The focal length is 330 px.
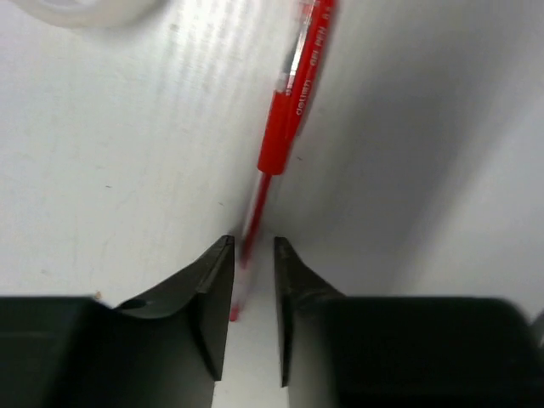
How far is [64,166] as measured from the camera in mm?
142

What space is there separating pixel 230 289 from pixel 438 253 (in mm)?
91

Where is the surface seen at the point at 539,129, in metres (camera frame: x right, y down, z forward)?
(0.095, -0.027, 0.114)

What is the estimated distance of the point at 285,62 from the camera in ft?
0.372

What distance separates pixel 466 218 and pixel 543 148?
35mm

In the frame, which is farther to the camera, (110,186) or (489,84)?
(110,186)

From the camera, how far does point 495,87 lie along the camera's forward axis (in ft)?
0.359

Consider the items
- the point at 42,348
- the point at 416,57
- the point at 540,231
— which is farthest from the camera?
the point at 540,231

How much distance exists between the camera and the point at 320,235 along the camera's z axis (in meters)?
0.144

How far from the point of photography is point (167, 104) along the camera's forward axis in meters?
0.124

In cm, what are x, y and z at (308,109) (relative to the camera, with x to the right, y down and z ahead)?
(1.5, -3.5, 12.0)

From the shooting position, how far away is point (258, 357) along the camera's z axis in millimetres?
186

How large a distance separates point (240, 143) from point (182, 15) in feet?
0.154

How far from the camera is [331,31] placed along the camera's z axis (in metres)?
0.107

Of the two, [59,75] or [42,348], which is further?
[59,75]

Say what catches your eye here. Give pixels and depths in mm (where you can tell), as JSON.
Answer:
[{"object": "white tape ring", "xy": [85, 7]}, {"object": "slim red pen", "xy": [287, 110], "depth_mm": 116}]

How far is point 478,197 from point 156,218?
0.436 feet

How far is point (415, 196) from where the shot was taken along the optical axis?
13.1cm
